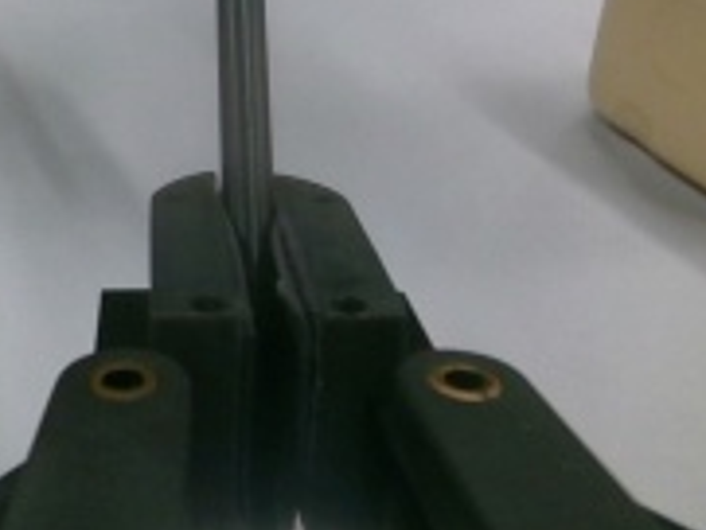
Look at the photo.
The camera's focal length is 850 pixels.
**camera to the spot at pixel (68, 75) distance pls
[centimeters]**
approximately 33.0 centimeters

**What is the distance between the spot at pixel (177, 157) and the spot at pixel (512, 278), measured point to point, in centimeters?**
approximately 11.8 centimeters

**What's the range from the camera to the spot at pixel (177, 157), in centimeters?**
approximately 29.2 centimeters

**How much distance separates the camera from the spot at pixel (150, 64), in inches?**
approximately 13.3 inches

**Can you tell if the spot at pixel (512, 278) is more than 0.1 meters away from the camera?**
yes

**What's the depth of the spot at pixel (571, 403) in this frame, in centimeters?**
approximately 22.7 centimeters

